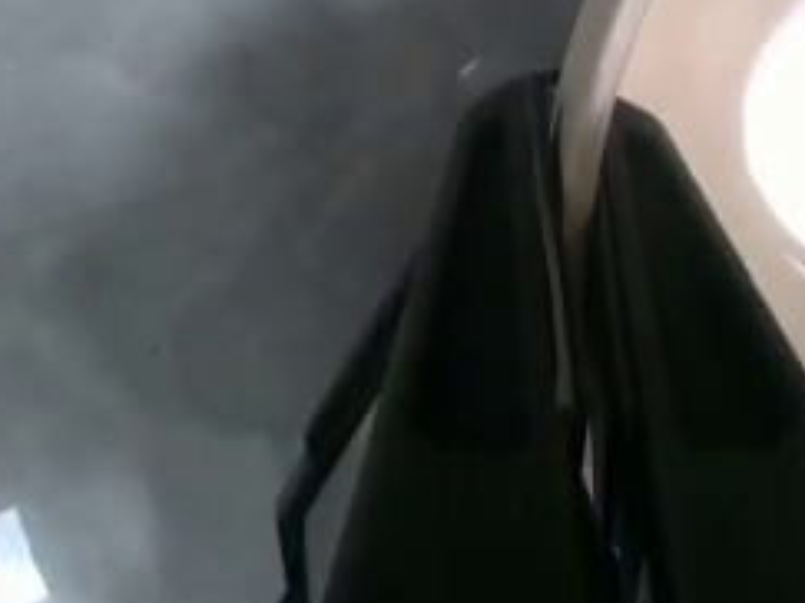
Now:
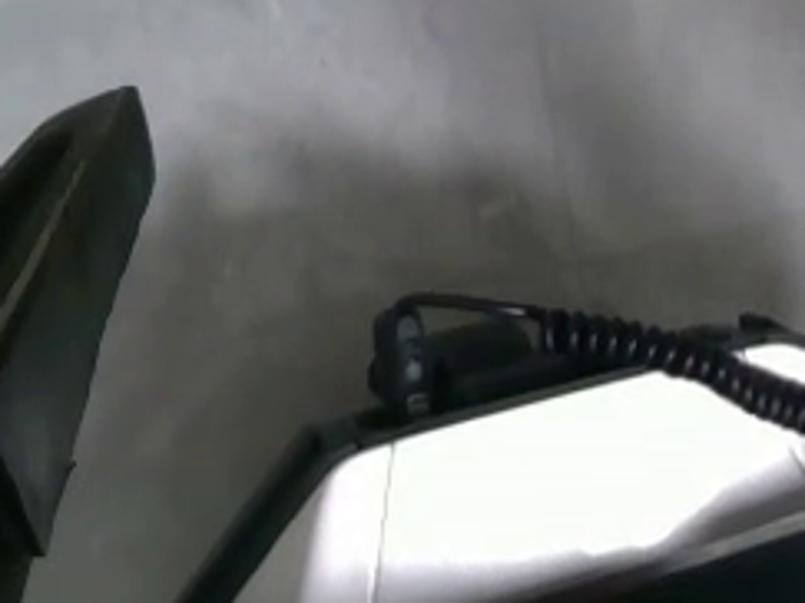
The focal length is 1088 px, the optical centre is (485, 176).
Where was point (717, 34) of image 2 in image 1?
out of view
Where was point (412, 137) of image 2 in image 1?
out of view
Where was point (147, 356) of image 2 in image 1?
[280, 162]
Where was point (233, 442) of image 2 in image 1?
[374, 243]
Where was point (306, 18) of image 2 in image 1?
out of view
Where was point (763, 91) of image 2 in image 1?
out of view
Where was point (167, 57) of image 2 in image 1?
out of view
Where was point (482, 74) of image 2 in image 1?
out of view
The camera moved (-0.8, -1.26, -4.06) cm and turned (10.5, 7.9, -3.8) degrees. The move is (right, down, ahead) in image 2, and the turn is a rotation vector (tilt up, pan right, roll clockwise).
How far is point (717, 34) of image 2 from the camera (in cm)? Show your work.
Same point in image 1: out of view, so can't triangulate
Depth ~ 77.9 cm
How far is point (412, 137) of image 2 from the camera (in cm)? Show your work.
Same point in image 1: out of view, so can't triangulate
Depth ~ 72.3 cm
